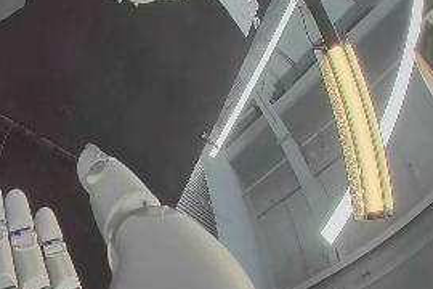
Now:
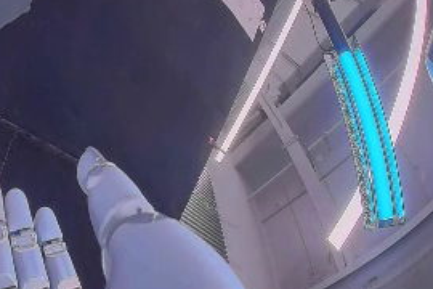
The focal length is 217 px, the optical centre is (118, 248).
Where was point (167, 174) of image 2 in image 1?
[161, 168]
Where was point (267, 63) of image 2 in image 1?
[262, 59]
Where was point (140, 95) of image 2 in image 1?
[134, 90]
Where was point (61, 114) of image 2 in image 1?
[56, 109]
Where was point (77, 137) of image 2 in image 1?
[73, 131]
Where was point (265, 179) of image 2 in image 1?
[259, 174]
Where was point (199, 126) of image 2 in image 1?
[193, 121]
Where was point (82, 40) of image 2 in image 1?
[77, 36]
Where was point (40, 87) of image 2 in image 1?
[35, 82]
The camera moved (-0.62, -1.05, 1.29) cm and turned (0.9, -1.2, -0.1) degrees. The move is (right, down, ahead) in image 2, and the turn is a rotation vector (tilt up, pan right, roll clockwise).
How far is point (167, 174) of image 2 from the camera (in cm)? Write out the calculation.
In image 1: (161, 168)
Lens distortion: too large to triangulate
Depth ≈ 116.6 cm
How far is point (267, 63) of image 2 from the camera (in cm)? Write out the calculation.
In image 1: (262, 59)
Lens distortion: too large to triangulate
Depth ≈ 161.3 cm
